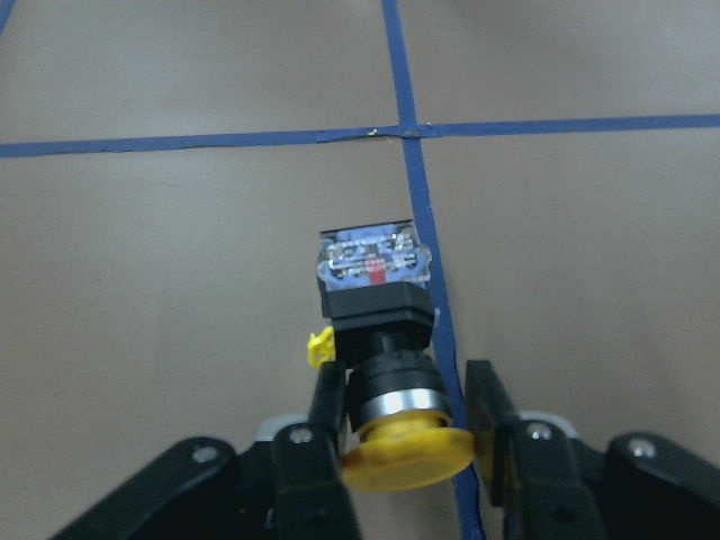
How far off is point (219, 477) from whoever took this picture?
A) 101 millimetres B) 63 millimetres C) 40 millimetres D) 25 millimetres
A
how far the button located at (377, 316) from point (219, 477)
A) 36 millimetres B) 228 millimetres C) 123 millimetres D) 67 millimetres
D
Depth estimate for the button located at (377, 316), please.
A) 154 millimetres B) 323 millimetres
A
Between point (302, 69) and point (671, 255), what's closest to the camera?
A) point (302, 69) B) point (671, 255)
B
